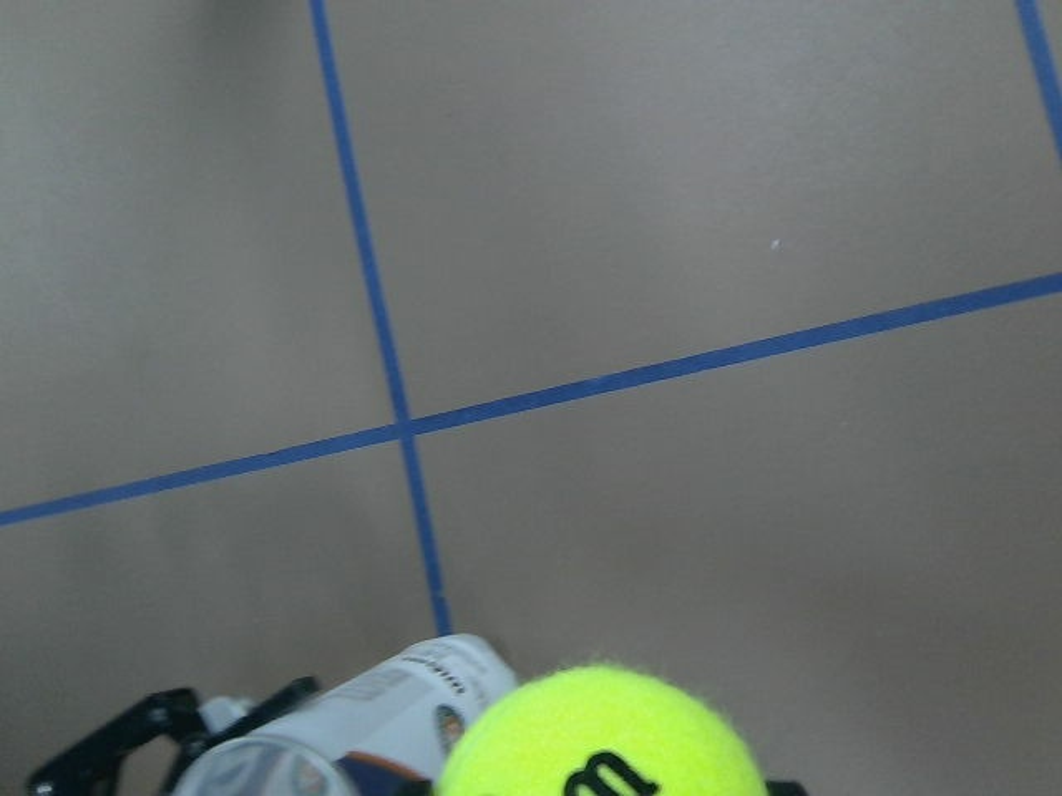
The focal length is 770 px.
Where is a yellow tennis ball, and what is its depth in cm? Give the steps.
Location: (588, 730)
Endpoints: (470, 730), (732, 730)
Apparent size = 732 - 470 = 262 px
True size ≈ 4.9 cm
Depth = focal length × true size / apparent size = 770 × 4.9 / 262 = 14.4 cm
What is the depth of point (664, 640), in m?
0.436
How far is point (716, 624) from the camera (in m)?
0.429
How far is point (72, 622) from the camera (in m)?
0.529
